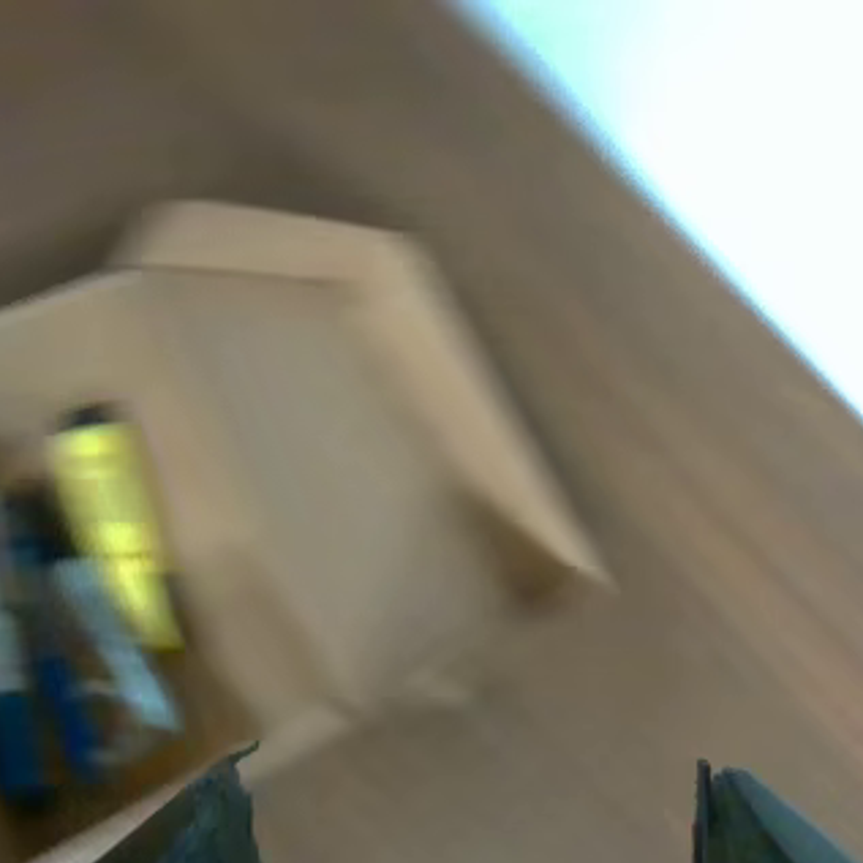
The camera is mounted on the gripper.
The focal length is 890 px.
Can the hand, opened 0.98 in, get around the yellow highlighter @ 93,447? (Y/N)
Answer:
N
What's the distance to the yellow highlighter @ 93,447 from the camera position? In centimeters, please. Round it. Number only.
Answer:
41
